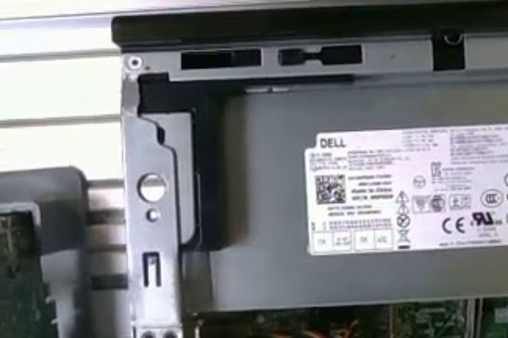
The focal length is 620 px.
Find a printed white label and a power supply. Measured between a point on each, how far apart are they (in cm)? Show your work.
Printed white label: pixel (416, 191), depth ≈ 21.6 cm
Power supply: pixel (261, 248), depth ≈ 21.6 cm
Offset in the image plane ≈ 5.7 cm
Depth offset = 21.6 - 21.6 = 0.0 cm
Distance = √(offset in the image plane² + depth offset²) = √(5.7² + 0.0²) = 5.7 cm
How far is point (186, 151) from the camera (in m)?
0.20
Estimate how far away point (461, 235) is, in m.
0.22
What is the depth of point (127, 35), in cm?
20.1
